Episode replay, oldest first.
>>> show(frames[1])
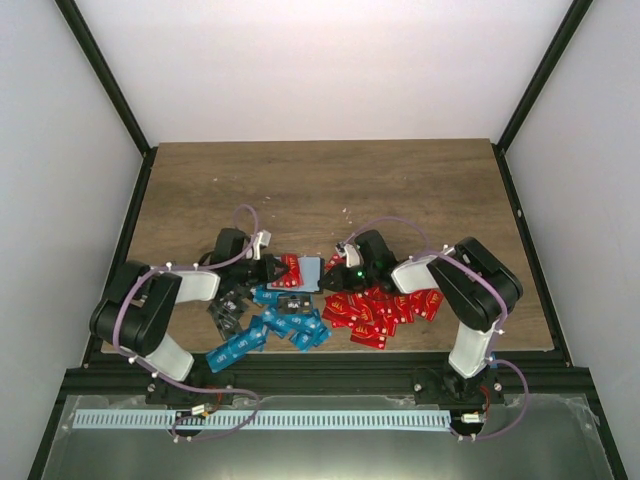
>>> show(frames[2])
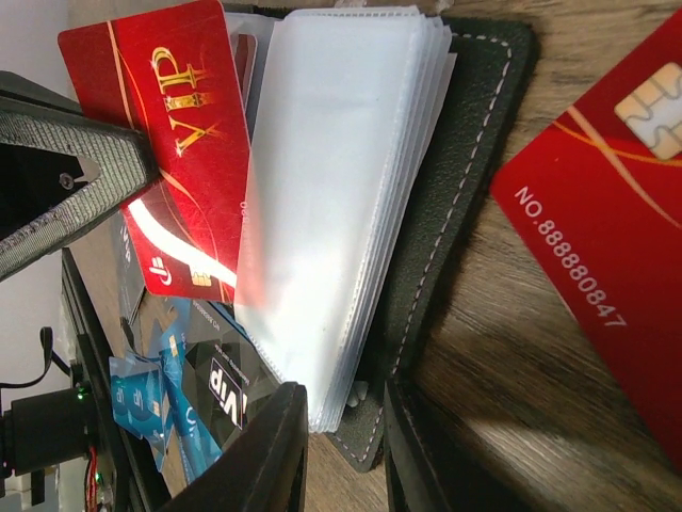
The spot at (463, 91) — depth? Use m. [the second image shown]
Around 0.077 m.
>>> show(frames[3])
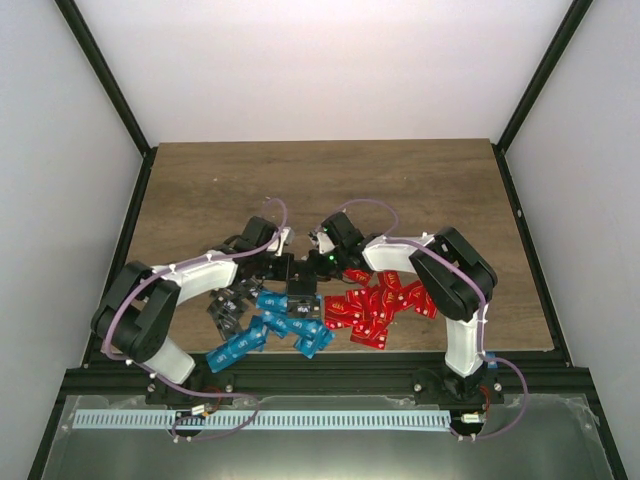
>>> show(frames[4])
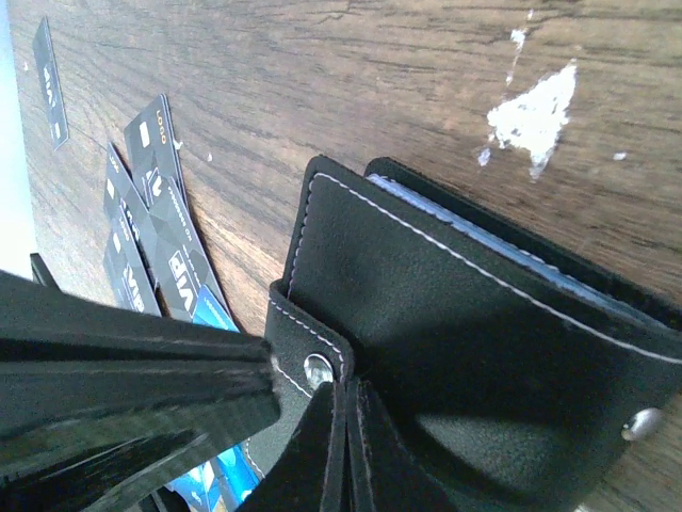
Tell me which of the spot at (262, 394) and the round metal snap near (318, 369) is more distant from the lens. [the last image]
That's the round metal snap near (318, 369).
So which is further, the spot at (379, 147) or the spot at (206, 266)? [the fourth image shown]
The spot at (206, 266) is more distant.
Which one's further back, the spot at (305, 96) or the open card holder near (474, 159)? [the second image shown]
The spot at (305, 96), I'd say.
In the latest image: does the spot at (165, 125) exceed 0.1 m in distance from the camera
yep
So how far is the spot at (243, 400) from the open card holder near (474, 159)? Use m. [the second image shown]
I'd say 0.121 m.
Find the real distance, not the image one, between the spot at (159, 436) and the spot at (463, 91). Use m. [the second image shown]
0.259 m
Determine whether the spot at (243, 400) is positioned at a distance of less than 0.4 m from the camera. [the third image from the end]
yep
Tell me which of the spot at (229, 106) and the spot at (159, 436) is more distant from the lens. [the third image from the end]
The spot at (159, 436) lies farther out.
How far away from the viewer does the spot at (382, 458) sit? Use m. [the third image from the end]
Around 0.103 m.
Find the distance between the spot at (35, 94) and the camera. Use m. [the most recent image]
About 0.357 m.
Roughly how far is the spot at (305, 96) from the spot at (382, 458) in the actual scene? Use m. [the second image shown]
It comes to 0.090 m.
